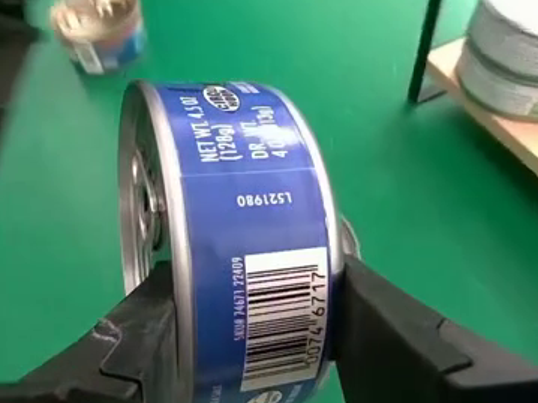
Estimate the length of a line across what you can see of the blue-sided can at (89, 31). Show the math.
Real size: about 7.5 cm
Endpoints: (61, 38), (143, 21)
Size in the image = sqrt((143 - 61)^2 + (38 - 21)^2) = 84 px
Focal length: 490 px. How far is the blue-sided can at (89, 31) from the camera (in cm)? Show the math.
Depth = focal length * real size / size in the image = 490 * 7.5 / 84 = 43.8 cm
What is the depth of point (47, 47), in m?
0.50
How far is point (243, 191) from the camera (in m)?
0.09
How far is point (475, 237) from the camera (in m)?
0.32
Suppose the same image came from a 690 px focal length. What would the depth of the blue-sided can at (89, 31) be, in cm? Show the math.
Depth = focal length * real size / size in the image = 690 * 7.5 / 84 = 61.6 cm
